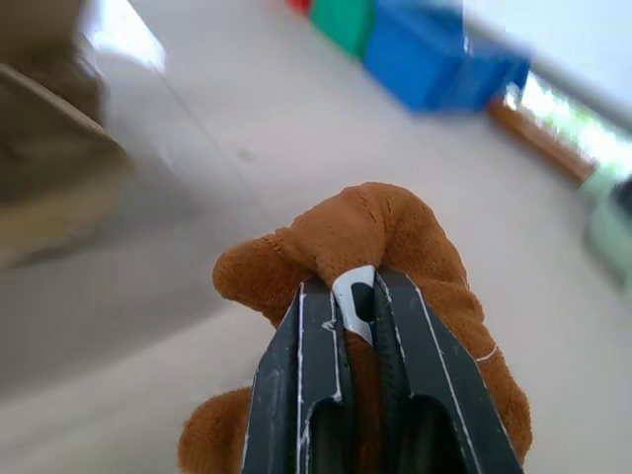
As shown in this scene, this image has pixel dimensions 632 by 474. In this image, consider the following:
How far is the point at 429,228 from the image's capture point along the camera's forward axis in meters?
0.115

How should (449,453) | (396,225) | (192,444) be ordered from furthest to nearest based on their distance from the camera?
(396,225) > (192,444) > (449,453)

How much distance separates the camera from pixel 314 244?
0.301 feet

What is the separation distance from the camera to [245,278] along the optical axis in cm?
9.7

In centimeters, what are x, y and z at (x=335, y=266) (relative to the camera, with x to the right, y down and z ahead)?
(0.5, 0.6, 8.6)

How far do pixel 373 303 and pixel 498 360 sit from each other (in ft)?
0.122

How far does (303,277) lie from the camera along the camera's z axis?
0.319 feet

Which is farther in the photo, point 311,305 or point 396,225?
point 396,225

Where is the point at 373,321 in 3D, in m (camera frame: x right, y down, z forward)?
(0.012, 0.016, 0.076)

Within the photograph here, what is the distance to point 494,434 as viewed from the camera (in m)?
0.054

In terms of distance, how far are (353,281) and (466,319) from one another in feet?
0.115

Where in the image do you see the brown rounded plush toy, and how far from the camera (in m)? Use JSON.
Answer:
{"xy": [381, 252], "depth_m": 0.098}

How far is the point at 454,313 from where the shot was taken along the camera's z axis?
98mm

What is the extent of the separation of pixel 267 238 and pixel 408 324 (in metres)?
0.048

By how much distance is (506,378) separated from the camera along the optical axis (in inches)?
3.49

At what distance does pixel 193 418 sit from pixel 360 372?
0.039m

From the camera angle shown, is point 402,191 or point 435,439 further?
point 402,191

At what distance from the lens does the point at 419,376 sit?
0.060 meters
